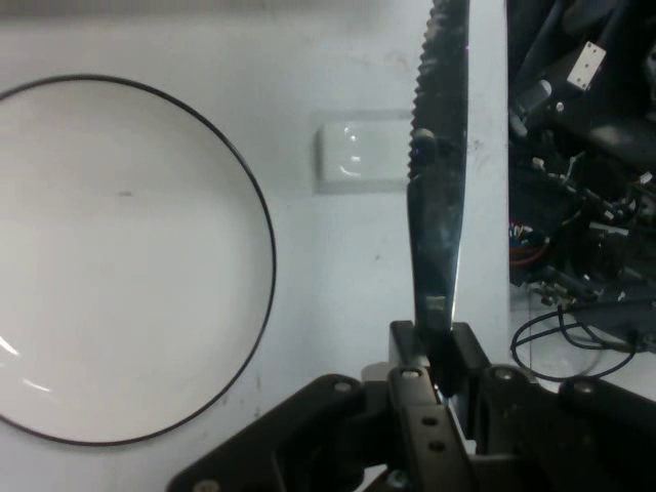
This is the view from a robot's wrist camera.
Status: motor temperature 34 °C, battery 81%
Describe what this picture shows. A black gripper holds a serrated metal knife over a white table with a dark-rimmed white plate and a small white block, with dark equipment and cables off to the right.
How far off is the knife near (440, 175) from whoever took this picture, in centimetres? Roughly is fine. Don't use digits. Seventeen centimetres
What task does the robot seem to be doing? Moving or placing a knife
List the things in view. Knife, plate, white block, black gripper, white table, cables
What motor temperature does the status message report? The motor temperature is 34 °C.
